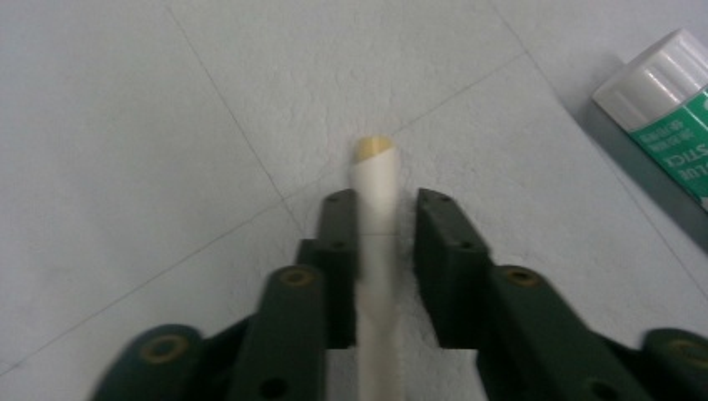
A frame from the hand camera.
What's the difference between how far the spot at pixel 318,102 is and how far the thin white stick near 373,179 is from the camera?
=> Taking the thin white stick near 373,179 as the reference, the spot at pixel 318,102 is farther away by 3.1 centimetres.
Is the spot at pixel 488,299 or is the white-capped green glue stick near 668,109 the farther one from the camera?
=> Between the spot at pixel 488,299 and the white-capped green glue stick near 668,109, the greater distance from the camera belongs to the white-capped green glue stick near 668,109.
Is the spot at pixel 471,289 set back farther from the camera than the spot at pixel 85,276? Yes or no?
=> No.
If you measured straight from the white-capped green glue stick near 668,109 to the thin white stick near 373,179 with a ruler, what would you get?
=> As the crow flies, the white-capped green glue stick near 668,109 to the thin white stick near 373,179 is 8.0 centimetres.
From the spot at pixel 445,271, how far is the spot at pixel 318,102?
=> The distance separating the spot at pixel 445,271 and the spot at pixel 318,102 is roughly 7.1 centimetres.
In this image, which is closer: the spot at pixel 169,224 or the spot at pixel 445,271?
=> Between the spot at pixel 445,271 and the spot at pixel 169,224, the nearer to the camera turns out to be the spot at pixel 445,271.
The spot at pixel 191,259 is less than 9 centimetres from camera, true? Yes or no?
=> No.
What distance separates the spot at pixel 471,289 from the spot at pixel 488,299?
=> The actual distance between the spot at pixel 471,289 and the spot at pixel 488,299 is close to 0.5 centimetres.
